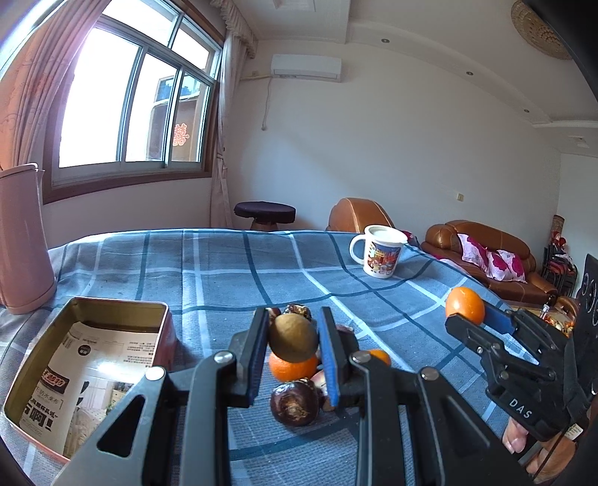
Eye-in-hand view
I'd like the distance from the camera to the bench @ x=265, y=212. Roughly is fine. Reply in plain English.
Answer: Approximately 82 inches.
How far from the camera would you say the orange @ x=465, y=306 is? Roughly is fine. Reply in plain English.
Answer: Roughly 5 inches.
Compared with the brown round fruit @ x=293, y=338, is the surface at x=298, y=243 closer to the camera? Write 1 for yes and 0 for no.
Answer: 0
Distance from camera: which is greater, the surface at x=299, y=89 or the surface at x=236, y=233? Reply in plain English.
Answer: The surface at x=299, y=89 lies farther out.
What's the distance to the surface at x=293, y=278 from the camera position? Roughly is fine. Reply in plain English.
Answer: Approximately 17 inches.
